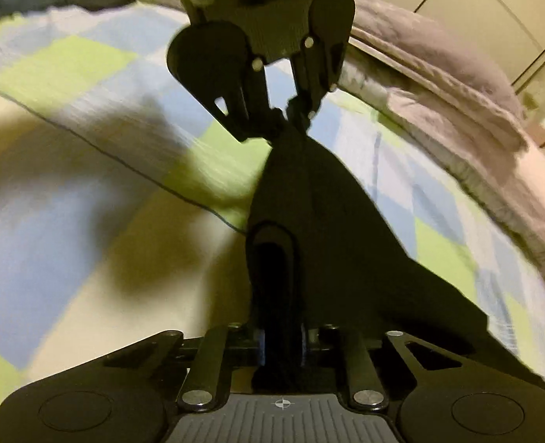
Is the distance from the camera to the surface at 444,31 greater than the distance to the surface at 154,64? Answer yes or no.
yes
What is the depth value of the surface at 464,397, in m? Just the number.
0.045
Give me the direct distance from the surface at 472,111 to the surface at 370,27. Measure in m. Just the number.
0.264
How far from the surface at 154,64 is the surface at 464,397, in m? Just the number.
0.403
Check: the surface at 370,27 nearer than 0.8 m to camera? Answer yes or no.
yes
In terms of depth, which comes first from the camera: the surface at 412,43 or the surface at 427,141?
surface at 412,43
